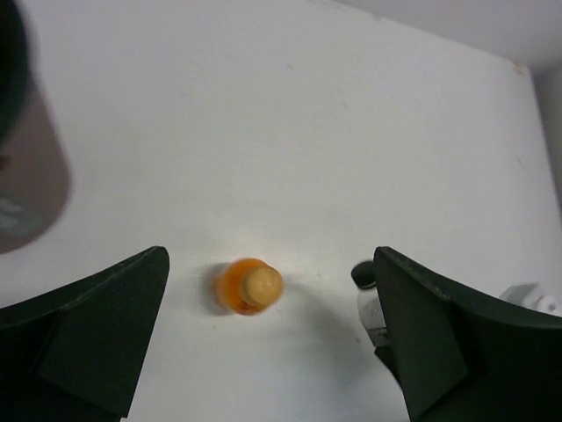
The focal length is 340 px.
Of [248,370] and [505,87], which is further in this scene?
[505,87]

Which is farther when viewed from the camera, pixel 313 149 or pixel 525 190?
pixel 525 190

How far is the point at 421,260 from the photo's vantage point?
0.557 meters

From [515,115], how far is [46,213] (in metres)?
0.872

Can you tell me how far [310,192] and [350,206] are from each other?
7.0 cm

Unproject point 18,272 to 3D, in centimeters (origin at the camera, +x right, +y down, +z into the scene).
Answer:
(-27.6, 5.9, 35.4)

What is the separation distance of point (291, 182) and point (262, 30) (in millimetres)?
249

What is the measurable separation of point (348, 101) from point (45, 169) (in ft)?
1.479

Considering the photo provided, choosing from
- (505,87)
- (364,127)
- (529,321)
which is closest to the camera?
(529,321)

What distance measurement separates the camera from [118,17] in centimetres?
45.2

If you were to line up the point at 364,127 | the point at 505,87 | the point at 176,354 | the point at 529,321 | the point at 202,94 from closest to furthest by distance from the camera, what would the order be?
1. the point at 529,321
2. the point at 176,354
3. the point at 202,94
4. the point at 364,127
5. the point at 505,87

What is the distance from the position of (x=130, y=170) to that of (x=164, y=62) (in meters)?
0.161

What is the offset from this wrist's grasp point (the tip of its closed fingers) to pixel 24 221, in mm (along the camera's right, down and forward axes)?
(-214, -11, 138)

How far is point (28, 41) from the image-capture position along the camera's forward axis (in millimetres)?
179

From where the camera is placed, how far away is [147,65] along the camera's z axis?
45.3cm

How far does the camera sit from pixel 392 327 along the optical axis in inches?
4.98

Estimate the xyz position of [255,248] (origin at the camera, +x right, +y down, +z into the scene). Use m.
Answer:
(-0.036, 0.043, 0.456)

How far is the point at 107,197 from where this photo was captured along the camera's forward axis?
15.78 inches

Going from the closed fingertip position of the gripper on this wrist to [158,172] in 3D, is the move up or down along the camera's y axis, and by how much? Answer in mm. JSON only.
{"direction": "up", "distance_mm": 70}

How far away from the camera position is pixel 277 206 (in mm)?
480

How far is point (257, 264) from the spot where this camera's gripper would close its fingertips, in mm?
219

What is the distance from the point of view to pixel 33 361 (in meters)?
0.072

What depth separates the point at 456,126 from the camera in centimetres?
66.0

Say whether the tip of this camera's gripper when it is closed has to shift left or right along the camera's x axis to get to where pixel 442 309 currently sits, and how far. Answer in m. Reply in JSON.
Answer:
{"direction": "right", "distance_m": 0.045}

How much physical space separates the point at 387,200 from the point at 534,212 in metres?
0.371

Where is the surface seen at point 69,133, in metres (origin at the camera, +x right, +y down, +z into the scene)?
(-0.251, -0.097, 0.399)
